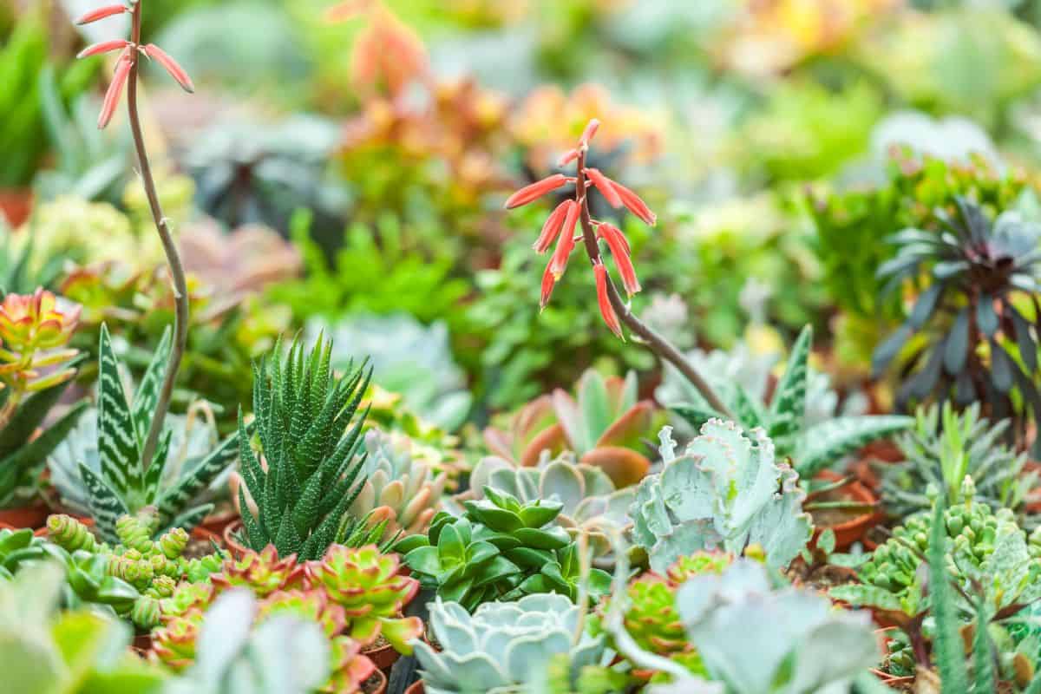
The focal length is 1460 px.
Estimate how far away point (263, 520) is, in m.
0.73
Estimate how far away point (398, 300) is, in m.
1.08
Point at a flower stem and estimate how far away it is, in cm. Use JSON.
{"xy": [631, 317], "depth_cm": 71.4}
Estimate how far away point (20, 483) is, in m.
0.82
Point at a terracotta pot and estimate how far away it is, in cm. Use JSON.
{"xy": [854, 523], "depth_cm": 81.3}
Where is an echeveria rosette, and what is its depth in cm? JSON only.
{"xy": [720, 499], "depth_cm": 70.5}
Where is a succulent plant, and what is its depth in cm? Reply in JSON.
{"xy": [795, 419], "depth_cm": 82.3}
